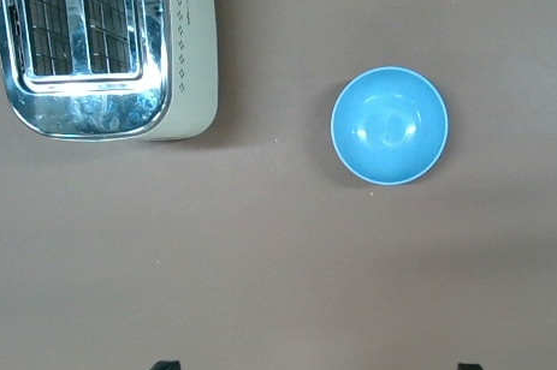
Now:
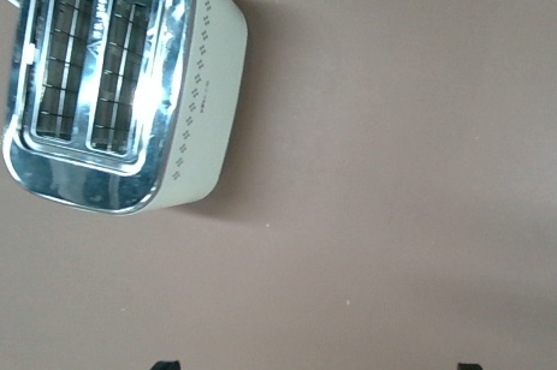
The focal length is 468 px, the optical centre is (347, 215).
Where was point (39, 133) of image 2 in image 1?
[37, 75]
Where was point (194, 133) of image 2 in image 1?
[187, 45]
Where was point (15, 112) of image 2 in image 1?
[9, 57]
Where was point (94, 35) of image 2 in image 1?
out of view
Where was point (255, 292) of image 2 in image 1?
[280, 209]
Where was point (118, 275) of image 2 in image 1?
[144, 229]
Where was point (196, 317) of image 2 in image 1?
[230, 249]
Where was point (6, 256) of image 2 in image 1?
[30, 240]
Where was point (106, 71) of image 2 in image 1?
out of view
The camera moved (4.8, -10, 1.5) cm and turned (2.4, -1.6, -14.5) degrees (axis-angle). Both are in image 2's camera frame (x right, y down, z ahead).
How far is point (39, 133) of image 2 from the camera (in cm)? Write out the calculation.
In image 1: (37, 75)
Lens distortion: small
With the camera's turn undone = (37, 75) rotated by (-2.4, 1.6, 14.5) degrees = (100, 29)
Disparity in y = 29 - 133 = -104 px
Pixels from centre = 29 - 215 = -186 px
Depth = (focal length · move down - pixels from centre · move ahead) / disparity = (468 · (-10) - (-186) · 1.5) / (-104) = (-4680 - (-279)) / (-104) = -4401 / (-104) = 42.3 cm
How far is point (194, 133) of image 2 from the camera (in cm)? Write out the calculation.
In image 1: (187, 45)
Lens distortion: small
With the camera's turn undone = (187, 45) rotated by (-2.4, 1.6, 14.5) degrees = (248, 36)
Disparity in y = 36 - 133 = -97 px
Pixels from centre = 36 - 215 = -179 px
Depth = (focal length · move down - pixels from centre · move ahead) / disparity = (468 · (-10) - (-179) · 1.5) / (-97) = (-4680 - (-268.5)) / (-97) = -4411.5 / (-97) = 45.5 cm
